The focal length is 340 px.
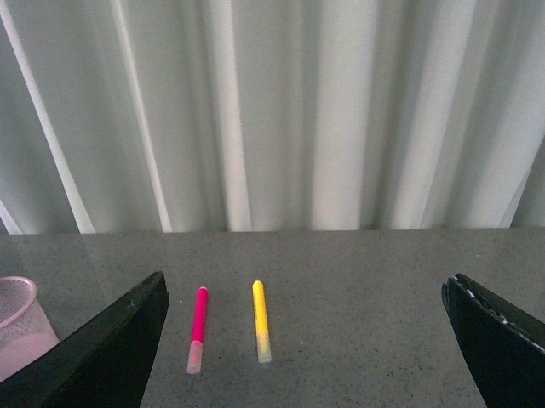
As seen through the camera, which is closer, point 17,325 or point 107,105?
point 17,325

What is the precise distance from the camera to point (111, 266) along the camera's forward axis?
571 mm

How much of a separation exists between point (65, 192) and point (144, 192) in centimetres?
15.1

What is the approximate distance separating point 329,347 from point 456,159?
0.44 metres

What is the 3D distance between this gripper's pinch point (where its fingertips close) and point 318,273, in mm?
456

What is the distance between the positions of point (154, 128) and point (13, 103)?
256 millimetres

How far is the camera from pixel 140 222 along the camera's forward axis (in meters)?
0.71

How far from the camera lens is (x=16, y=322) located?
34.3 centimetres

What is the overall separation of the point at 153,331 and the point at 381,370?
0.38 meters

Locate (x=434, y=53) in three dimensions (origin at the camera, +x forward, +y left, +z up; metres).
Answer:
(0.498, -0.239, 0.230)

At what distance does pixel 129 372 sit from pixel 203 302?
1.366ft

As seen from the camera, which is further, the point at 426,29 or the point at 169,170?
the point at 169,170

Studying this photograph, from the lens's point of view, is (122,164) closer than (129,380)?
No

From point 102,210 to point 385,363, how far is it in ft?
1.83

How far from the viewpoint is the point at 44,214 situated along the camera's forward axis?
2.224 ft

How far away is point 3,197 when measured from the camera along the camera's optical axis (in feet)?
2.04

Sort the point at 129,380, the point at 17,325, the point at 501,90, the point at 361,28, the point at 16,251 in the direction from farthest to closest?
the point at 16,251
the point at 501,90
the point at 361,28
the point at 17,325
the point at 129,380

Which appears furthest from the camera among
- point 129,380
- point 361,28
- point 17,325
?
point 361,28

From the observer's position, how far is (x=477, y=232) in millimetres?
640

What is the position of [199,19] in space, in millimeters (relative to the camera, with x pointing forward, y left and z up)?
(504, 110, 284)

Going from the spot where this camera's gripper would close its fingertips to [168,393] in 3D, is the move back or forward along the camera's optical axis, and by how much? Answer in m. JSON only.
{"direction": "forward", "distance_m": 0.272}

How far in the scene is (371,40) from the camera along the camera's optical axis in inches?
19.05

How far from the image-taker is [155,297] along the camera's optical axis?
92 mm

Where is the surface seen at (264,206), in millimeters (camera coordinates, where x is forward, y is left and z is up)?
(651, 17, 3)

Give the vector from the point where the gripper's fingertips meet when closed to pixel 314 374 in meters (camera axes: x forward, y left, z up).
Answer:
(0.289, -0.040, -0.170)

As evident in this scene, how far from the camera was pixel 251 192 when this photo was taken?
618 mm

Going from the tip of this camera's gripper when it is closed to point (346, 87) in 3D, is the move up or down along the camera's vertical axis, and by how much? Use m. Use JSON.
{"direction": "up", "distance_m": 0.210}
